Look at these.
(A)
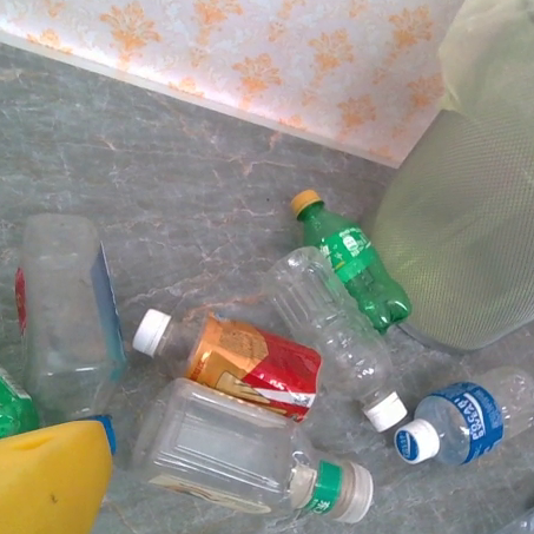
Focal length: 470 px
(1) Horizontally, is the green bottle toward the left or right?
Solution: right
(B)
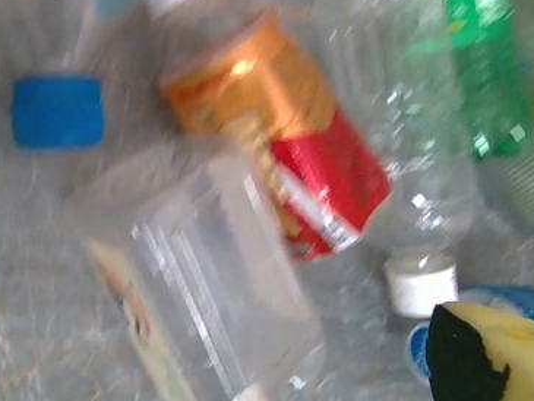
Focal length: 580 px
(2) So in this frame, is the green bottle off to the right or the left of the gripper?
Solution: right
